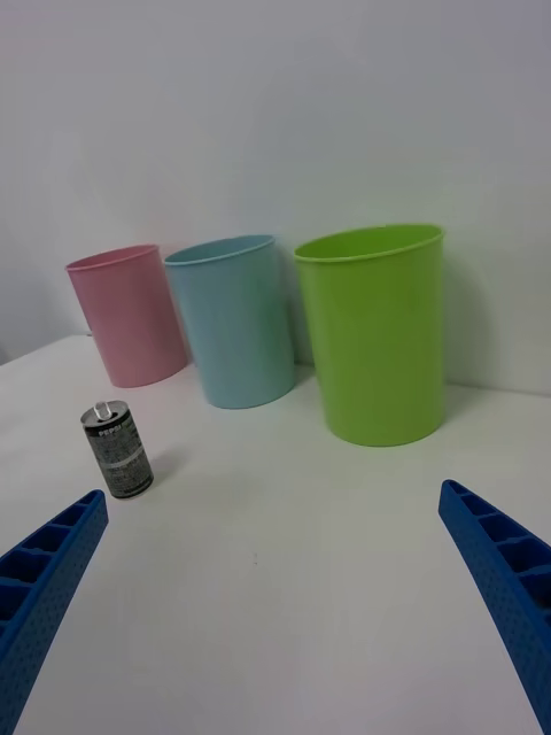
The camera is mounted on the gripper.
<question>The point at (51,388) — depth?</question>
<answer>Seen from the camera, the point at (51,388) lies at a depth of 88.2 cm.</answer>
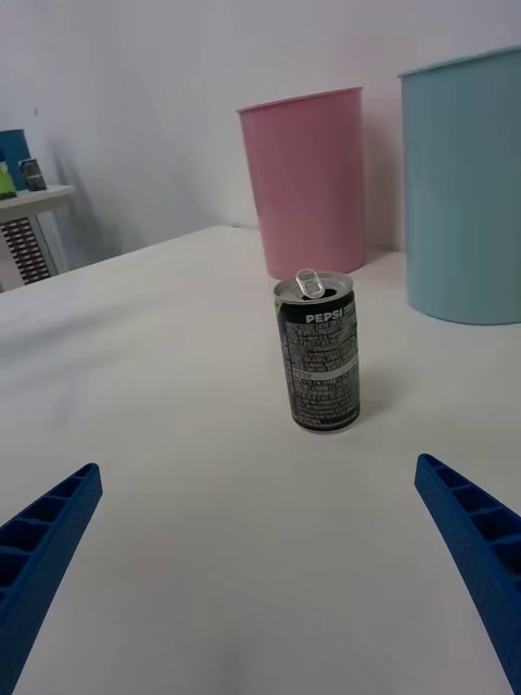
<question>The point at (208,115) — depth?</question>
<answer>Seen from the camera, the point at (208,115) lies at a depth of 87.9 cm.</answer>
